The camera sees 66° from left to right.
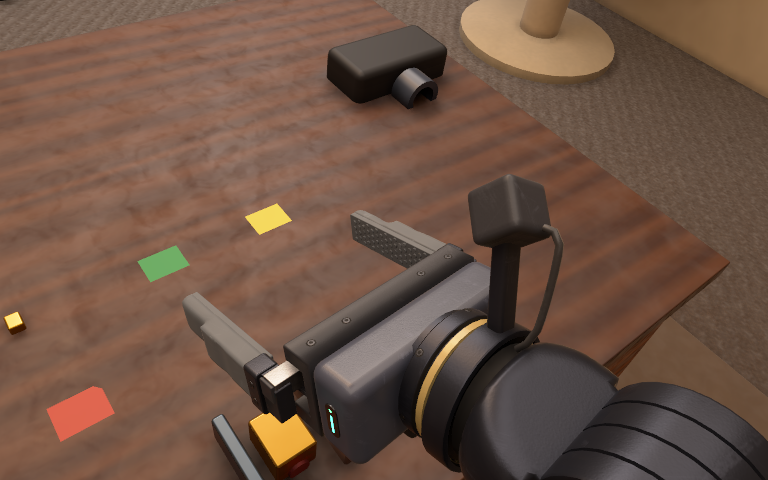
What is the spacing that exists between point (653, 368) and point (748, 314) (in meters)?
0.429

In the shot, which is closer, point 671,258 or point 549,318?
point 549,318

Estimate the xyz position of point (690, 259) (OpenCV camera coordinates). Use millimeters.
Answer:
(386, 25, 748)

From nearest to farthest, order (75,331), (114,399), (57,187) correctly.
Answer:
(114,399) → (75,331) → (57,187)

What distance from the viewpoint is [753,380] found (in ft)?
5.327

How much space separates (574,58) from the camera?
8.477ft

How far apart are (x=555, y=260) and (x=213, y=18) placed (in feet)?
3.069

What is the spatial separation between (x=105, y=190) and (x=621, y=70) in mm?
2524

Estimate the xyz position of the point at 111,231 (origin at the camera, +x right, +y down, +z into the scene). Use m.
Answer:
(-0.307, -0.010, 0.668)

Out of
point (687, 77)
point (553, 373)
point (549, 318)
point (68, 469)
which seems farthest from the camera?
point (687, 77)

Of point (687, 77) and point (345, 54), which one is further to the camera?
point (687, 77)

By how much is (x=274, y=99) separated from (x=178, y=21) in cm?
26.4

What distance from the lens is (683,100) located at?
8.435 feet

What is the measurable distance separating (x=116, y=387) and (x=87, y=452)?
2.42 inches

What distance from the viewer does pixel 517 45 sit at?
2.602 m

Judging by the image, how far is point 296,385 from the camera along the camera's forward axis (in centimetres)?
26.8

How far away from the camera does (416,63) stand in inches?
35.75

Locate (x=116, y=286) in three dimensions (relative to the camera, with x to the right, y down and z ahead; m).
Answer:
(-0.279, 0.049, 0.619)

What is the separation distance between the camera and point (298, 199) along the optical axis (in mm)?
737

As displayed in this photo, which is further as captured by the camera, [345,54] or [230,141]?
[345,54]

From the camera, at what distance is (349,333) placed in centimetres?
26.9

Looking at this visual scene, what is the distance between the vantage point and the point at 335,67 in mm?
891

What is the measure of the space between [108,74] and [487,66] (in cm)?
197.2
